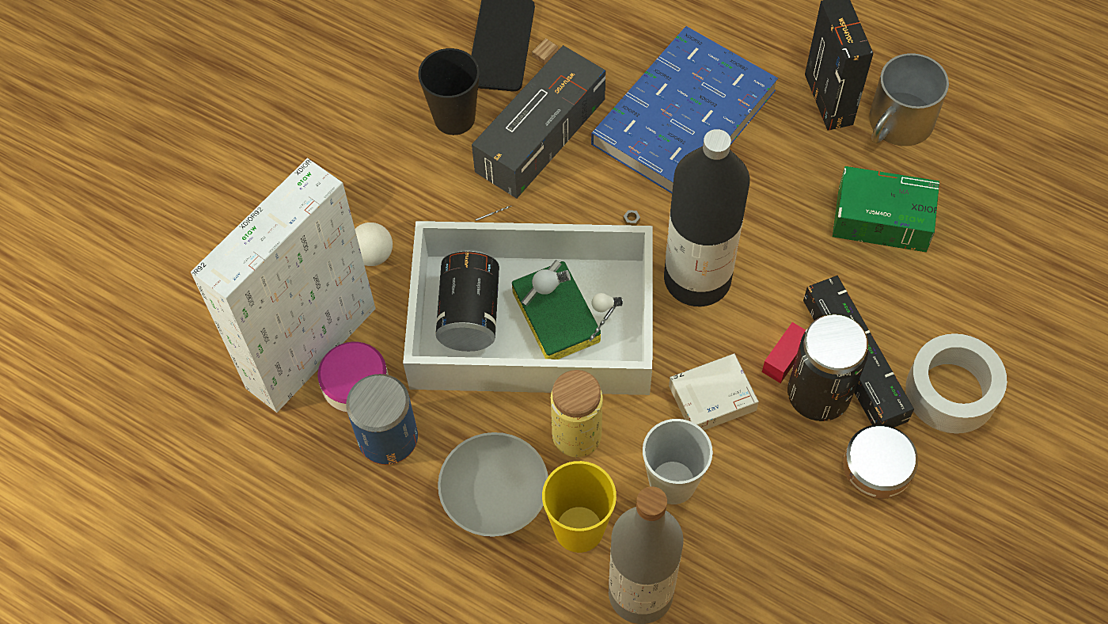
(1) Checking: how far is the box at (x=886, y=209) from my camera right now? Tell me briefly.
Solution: Depth: 1.91 m.
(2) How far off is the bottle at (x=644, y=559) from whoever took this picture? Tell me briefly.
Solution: Roughly 1.53 m.
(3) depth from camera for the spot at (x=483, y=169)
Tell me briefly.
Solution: Roughly 1.98 m from the viewpoint.
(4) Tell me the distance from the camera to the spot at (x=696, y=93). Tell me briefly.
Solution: About 2.02 m from the camera.
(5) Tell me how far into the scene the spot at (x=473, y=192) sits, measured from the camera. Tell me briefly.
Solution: 1.99 m, roughly.
